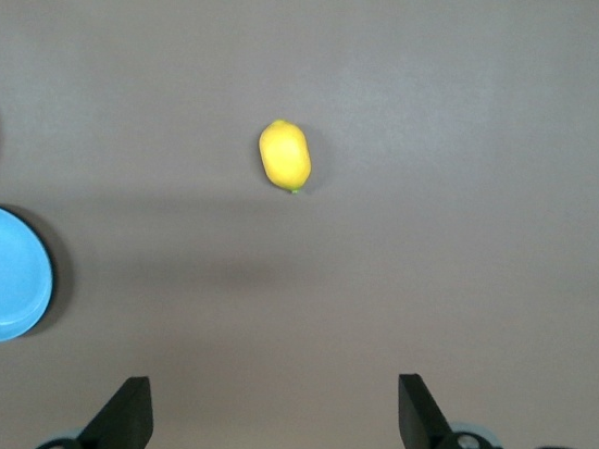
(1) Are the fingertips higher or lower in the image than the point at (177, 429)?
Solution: higher
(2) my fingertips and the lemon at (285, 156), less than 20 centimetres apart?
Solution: no
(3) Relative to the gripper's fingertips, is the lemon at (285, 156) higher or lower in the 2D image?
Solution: higher
